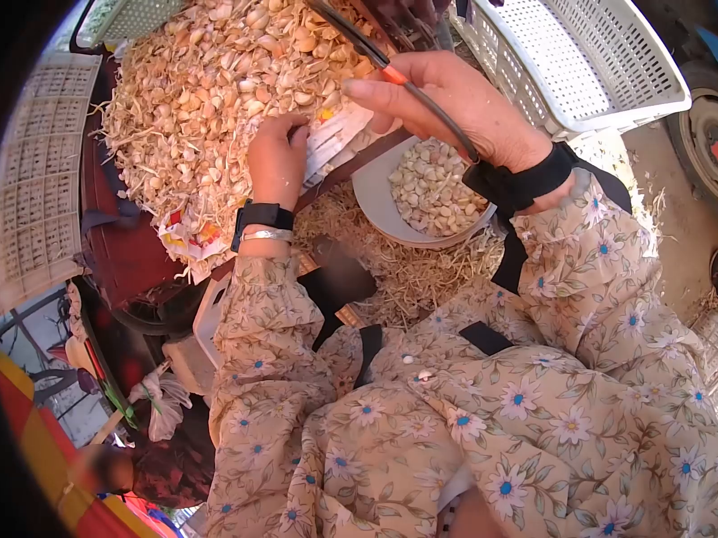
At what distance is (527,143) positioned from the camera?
134 mm

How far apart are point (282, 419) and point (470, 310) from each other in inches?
10.31

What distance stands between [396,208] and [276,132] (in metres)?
0.418

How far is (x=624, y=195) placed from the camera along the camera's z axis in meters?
0.175

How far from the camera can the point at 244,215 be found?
11.31 inches

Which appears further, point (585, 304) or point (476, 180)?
point (476, 180)

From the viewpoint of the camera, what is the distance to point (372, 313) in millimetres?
781

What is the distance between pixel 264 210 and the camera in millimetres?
269

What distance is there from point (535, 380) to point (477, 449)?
0.066 metres

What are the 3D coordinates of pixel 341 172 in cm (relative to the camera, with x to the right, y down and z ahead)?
(-2.5, -12.4, 34.3)

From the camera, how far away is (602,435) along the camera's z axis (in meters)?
0.090

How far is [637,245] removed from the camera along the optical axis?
0.388 feet

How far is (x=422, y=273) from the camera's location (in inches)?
26.19

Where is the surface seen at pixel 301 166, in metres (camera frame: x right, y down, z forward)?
(-0.067, -0.113, 0.290)

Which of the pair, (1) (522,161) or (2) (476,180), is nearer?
(1) (522,161)

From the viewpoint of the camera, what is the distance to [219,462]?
0.151m

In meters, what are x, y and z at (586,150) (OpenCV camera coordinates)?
(0.587, -0.330, 0.495)

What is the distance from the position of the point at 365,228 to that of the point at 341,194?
0.107 metres

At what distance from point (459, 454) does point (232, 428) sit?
7.14 inches

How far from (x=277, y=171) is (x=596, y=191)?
0.284m
